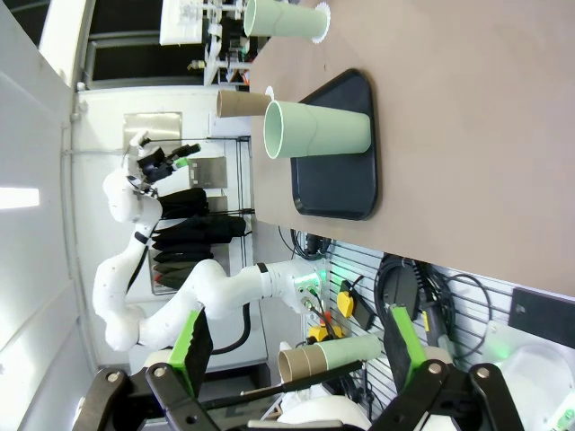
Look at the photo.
Say the depth of the spot at pixel column 182, row 199. 373 cm
Work out how much farther the spot at pixel column 209, row 12 lies from the camera than the spot at pixel column 383, row 288 does. 195 cm
How far into the scene is the spot at pixel column 19, row 240, counting from the camera? 213 cm
Give the depth of the spot at pixel column 95, row 44 relative to the camera. 349 cm
What distance separates the spot at pixel column 383, row 288 from the spot at pixel column 182, row 199? 339 cm
camera to the spot at pixel column 30, row 250 distance pls 236 cm
What's the distance to the spot at pixel column 21, row 175 from the camera position? 217 cm
What is the Euclidean distance between the spot at pixel column 209, row 12 and the spot at pixel column 30, row 250? 287 cm
